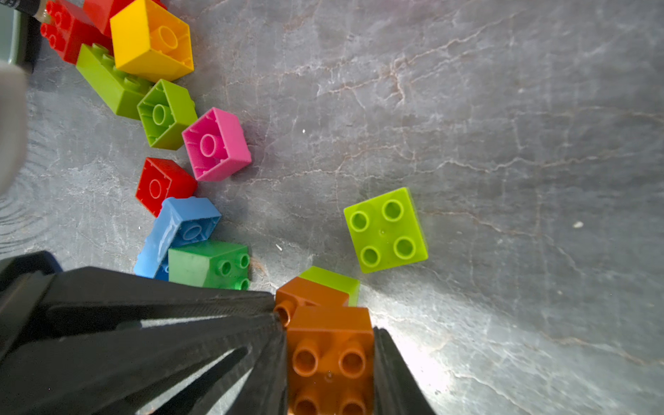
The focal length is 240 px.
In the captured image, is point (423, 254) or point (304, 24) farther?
point (304, 24)

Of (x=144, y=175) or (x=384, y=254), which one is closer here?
(x=384, y=254)

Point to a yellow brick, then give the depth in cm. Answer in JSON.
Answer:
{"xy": [152, 40], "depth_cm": 15.1}

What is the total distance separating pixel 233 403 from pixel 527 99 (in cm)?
14.9

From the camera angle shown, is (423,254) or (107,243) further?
(107,243)

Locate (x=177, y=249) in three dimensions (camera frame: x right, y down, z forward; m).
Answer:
(-0.099, 0.025, 0.152)

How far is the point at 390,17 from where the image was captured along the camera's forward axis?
12.3cm

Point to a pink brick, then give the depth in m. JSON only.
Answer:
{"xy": [215, 145], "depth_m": 0.145}

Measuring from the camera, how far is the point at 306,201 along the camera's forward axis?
0.15m

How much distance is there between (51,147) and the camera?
269 millimetres

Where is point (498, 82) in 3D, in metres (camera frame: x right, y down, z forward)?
(0.074, -0.052, 0.108)

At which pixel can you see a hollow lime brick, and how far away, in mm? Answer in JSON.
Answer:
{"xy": [167, 113], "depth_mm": 162}

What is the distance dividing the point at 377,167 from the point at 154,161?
156 mm

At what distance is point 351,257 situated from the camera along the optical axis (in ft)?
0.46

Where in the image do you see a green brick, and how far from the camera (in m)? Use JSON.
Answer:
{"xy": [208, 264], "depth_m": 0.142}

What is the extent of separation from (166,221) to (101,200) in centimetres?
15.1

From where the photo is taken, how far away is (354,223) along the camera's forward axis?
11.5 cm

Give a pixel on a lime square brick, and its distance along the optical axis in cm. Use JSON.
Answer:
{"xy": [386, 231], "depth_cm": 11.2}

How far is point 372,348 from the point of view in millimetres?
84

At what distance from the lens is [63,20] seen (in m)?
0.17

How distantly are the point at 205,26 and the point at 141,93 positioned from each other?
2.58 inches

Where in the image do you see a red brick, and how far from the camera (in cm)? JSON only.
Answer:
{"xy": [163, 186], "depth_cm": 16.8}

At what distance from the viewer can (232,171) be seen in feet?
0.52
